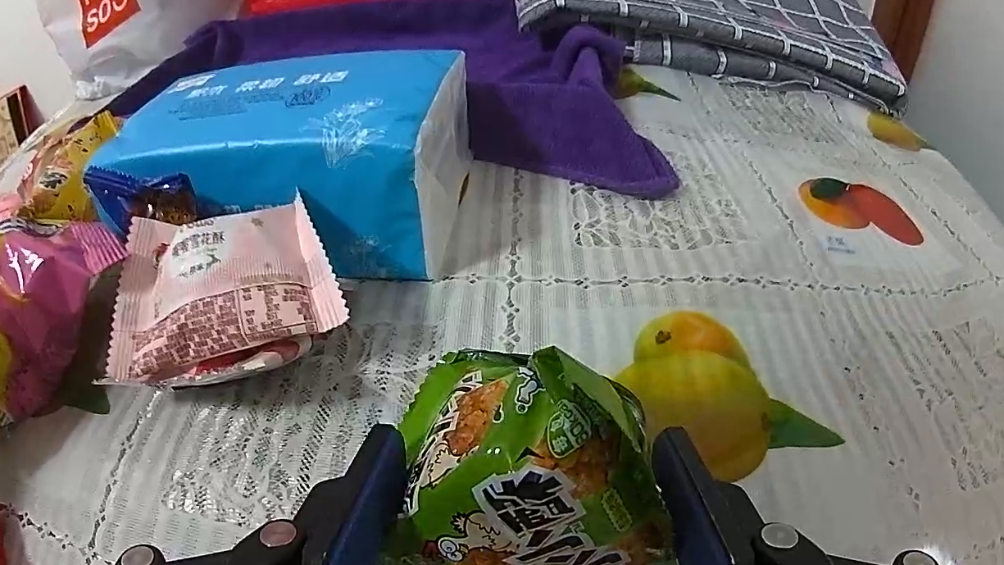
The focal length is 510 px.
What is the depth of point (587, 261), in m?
0.187
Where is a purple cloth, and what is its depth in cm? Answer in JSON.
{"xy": [543, 112], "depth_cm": 21.6}
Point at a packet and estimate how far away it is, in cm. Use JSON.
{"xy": [529, 471], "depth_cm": 8.6}
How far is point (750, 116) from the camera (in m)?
0.292
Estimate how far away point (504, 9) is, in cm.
35.1
